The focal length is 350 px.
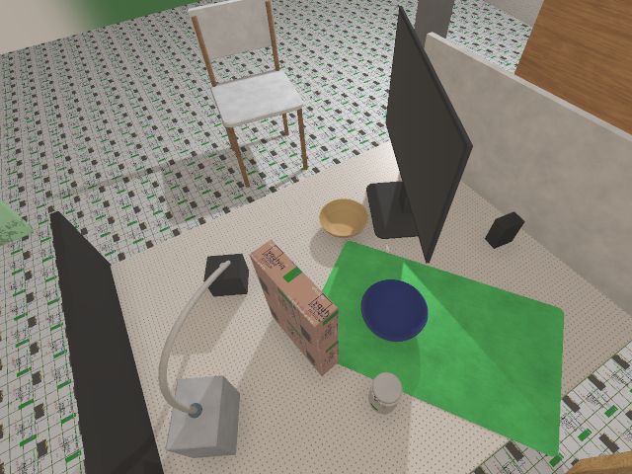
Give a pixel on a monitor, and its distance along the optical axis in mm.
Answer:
(419, 148), 788 mm

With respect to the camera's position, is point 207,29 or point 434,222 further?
point 207,29

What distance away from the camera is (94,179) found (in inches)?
89.31

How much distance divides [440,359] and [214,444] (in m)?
0.50

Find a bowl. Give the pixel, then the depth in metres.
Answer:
[344, 217], 1.046 metres

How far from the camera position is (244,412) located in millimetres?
745

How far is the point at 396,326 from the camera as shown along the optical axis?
835mm

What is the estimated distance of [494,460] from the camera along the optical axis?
4.074ft

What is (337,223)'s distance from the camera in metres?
1.03

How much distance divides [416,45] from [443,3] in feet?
4.04

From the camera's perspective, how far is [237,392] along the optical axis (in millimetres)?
746

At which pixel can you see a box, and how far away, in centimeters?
(298,306), 57.7 centimeters

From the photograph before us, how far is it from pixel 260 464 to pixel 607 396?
1407 millimetres

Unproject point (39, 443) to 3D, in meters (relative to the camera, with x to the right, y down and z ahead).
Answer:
(-1.072, 0.803, 1.356)

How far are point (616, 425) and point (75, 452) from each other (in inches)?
79.86

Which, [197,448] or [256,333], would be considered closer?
[197,448]

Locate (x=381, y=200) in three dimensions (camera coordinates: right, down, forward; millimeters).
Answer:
(202, -111, 1073)

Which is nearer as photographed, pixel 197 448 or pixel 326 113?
pixel 197 448

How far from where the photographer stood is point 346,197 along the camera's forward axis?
1.10 m

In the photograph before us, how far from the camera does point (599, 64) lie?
141.4 cm
